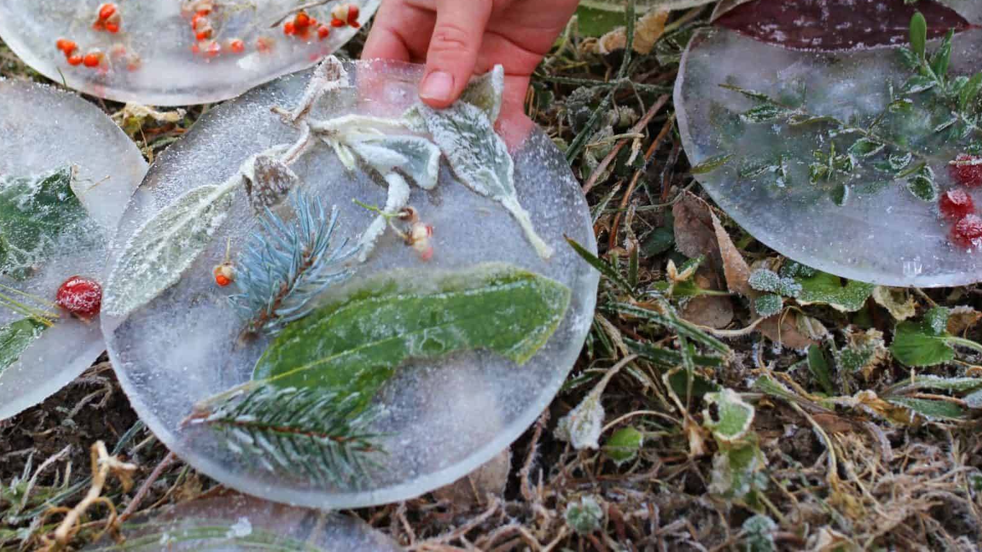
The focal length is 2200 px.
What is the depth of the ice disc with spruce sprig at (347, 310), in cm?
81.3
